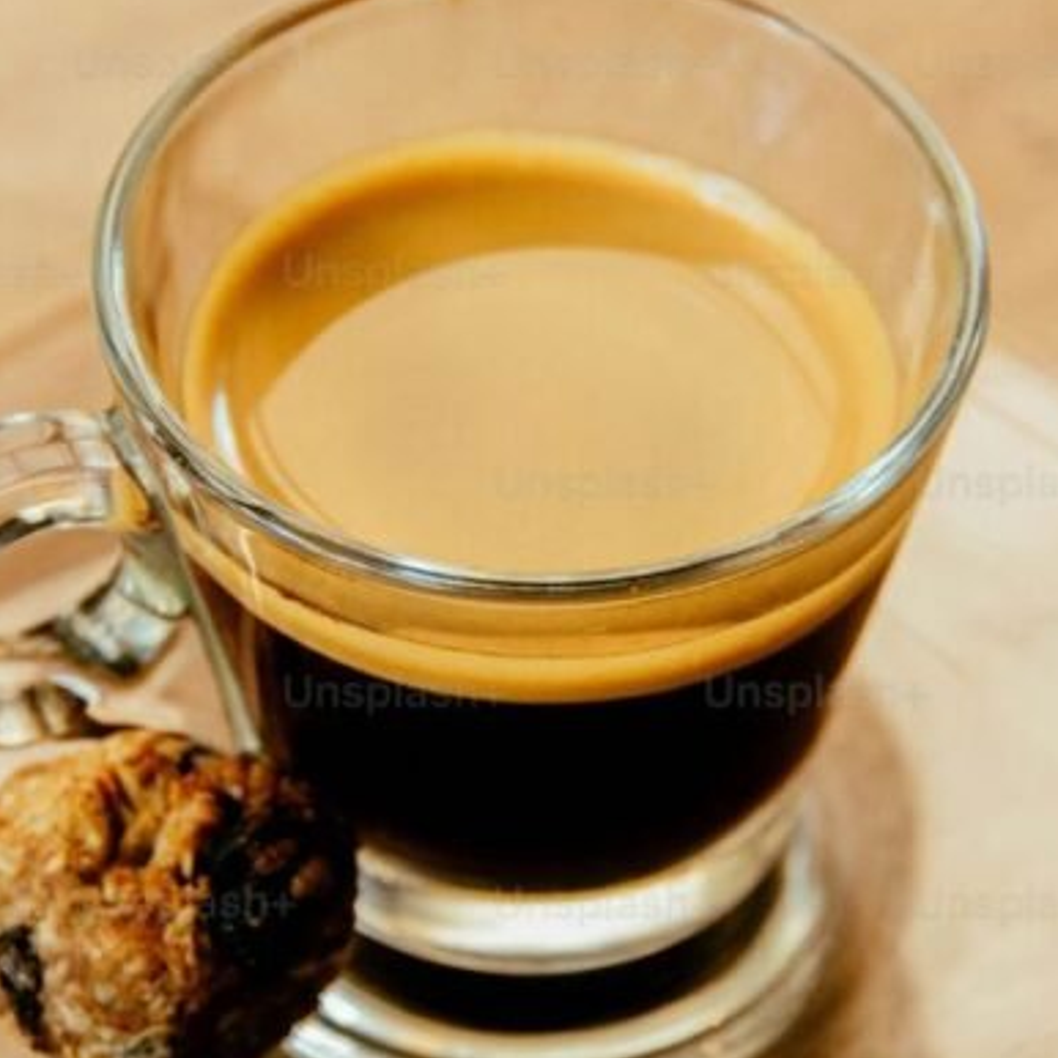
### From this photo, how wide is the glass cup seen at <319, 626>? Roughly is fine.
7 centimeters

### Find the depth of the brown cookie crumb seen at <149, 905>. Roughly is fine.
32 centimeters

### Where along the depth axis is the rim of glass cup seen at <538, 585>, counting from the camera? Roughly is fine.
30 centimeters

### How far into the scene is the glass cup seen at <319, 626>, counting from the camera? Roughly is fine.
31 centimeters

